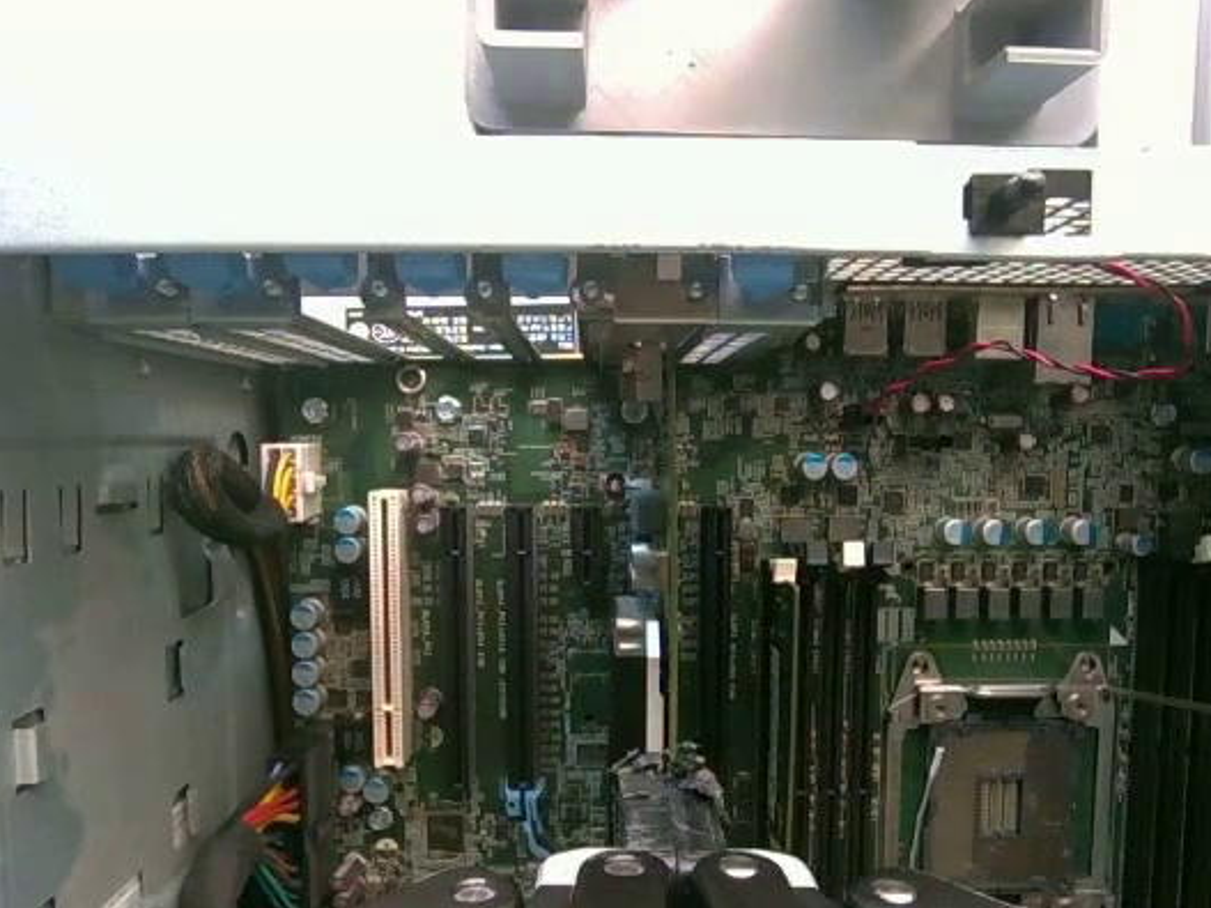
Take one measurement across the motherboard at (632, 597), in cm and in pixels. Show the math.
Physical span ≈ 27.6 cm
Opposite edges: (289, 583), (1139, 618)
Span in pixels = sqrt((1139 - 289)^2 + (618 - 583)^2) = 851 px
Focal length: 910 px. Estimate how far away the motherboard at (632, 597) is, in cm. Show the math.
Distance from the camera = focal length * physical span / span in pixels = 910 * 27.6 / 851 = 29.5 cm
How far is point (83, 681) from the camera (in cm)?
18.9
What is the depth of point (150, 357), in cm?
21.5
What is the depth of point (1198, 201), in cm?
13.7
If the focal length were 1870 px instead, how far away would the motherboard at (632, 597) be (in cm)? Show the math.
Distance from the camera = focal length * physical span / span in pixels = 1870 * 27.6 / 851 = 60.6 cm
